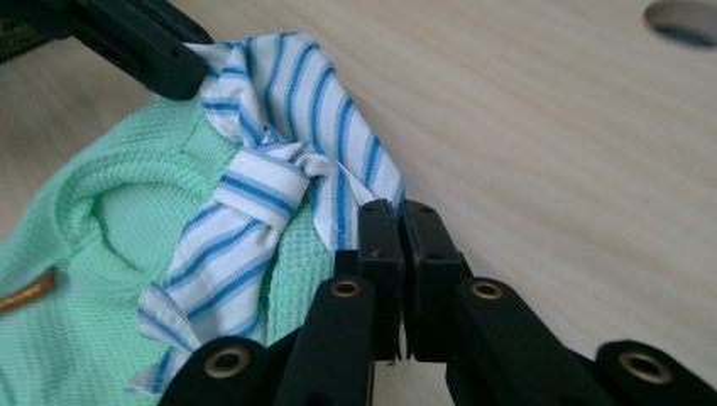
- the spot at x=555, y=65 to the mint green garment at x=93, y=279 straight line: 9.6 inches.
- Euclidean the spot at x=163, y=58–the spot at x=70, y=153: 4.2 inches.
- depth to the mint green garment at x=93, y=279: 5.9 inches.
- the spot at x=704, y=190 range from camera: 5.9 inches.
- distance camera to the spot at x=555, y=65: 7.7 inches.
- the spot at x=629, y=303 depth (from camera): 5.1 inches.
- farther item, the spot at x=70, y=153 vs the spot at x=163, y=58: The spot at x=70, y=153.
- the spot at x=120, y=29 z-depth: 5.0 inches.
